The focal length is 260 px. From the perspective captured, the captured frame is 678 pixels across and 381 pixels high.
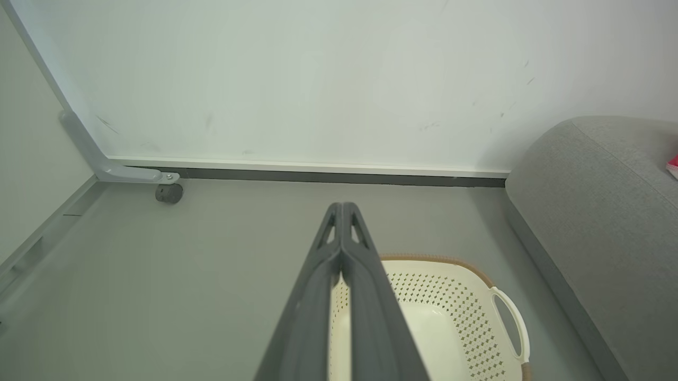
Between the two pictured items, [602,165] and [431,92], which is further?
[431,92]

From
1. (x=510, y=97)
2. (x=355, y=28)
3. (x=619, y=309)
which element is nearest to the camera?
(x=619, y=309)

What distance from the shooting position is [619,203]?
409 mm

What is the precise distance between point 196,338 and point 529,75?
0.92 meters

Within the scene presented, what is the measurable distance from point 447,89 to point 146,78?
706 mm

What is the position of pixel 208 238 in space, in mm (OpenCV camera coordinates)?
(-324, 94, 625)

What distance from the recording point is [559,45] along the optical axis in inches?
21.45

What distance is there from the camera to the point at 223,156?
2.363 feet

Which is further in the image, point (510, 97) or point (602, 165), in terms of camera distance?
point (510, 97)

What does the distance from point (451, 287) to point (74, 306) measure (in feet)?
2.50

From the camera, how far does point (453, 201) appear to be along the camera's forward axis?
0.78 metres

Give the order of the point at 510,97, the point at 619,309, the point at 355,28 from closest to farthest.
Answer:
the point at 619,309, the point at 355,28, the point at 510,97

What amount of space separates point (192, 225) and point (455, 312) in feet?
2.13

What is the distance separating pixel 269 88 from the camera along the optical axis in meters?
0.60

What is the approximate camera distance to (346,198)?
0.74m

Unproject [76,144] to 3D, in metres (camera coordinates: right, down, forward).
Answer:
(-0.641, -0.137, 0.584)

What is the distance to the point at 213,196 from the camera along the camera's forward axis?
723 mm

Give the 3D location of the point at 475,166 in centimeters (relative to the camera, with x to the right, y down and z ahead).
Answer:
(41.0, -10.4, 77.0)

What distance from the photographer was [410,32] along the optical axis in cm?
52.6

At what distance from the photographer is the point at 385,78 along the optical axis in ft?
1.93

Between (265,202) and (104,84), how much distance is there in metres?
0.47

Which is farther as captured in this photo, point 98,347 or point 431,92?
point 431,92

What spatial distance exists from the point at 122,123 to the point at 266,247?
19.63 inches
